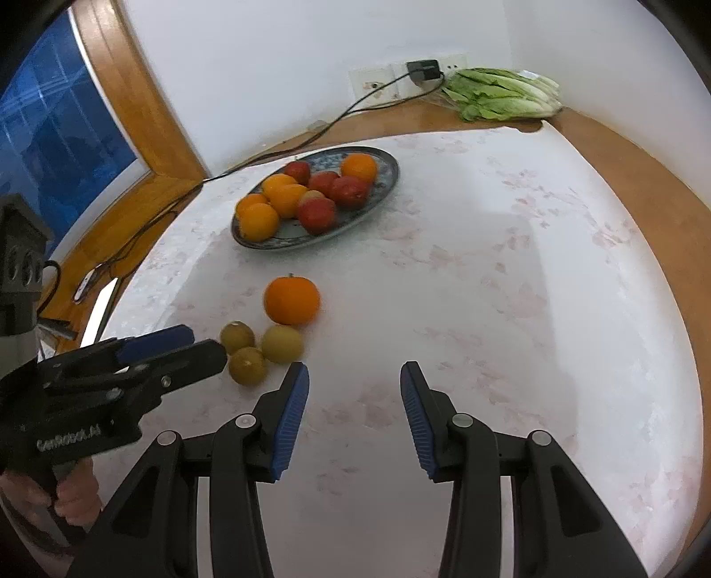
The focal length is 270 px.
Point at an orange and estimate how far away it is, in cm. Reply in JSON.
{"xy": [292, 299], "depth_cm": 15.3}
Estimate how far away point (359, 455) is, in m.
0.120
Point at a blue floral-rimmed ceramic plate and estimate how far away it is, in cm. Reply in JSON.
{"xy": [292, 235], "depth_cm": 23.0}
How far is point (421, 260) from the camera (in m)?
0.182
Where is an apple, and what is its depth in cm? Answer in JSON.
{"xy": [317, 213], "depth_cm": 19.4}
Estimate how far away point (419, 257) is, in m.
0.184
